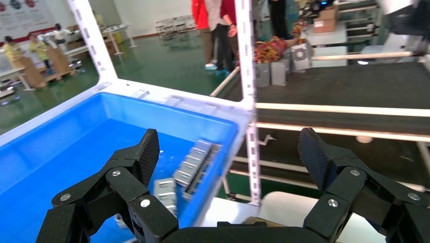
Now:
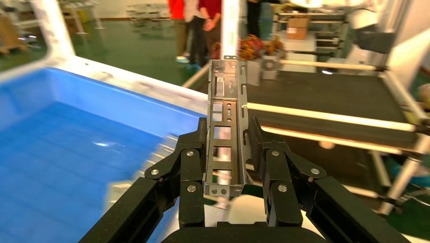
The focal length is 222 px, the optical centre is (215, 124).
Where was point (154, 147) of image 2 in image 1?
[189, 150]
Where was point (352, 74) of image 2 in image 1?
[390, 62]
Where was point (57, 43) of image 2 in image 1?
[103, 70]
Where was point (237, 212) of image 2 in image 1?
[268, 208]
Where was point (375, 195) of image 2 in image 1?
[423, 189]
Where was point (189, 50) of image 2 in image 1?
[217, 57]
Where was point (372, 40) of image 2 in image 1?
[408, 23]
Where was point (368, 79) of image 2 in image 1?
[404, 67]
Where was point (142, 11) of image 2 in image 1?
[169, 25]
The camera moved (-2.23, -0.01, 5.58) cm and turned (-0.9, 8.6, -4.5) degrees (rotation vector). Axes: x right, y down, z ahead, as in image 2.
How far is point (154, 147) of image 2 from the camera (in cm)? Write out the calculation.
Same point in image 1: (189, 150)
Lens distortion: small
Corrected for the turn = (189, 150) rotated by (0.9, -8.6, 4.5) degrees = (153, 144)
Shift in y = 144 - 147 = -3 px, too small to triangulate
Depth: about 38.2 cm
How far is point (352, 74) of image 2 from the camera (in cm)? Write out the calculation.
Same point in image 1: (390, 62)
Lens distortion: small
Corrected for the turn = (390, 62) rotated by (0.9, -8.6, 4.5) degrees = (346, 76)
Shift in x = 346 - 352 = -6 px, too small to triangulate
Depth: about 140.1 cm
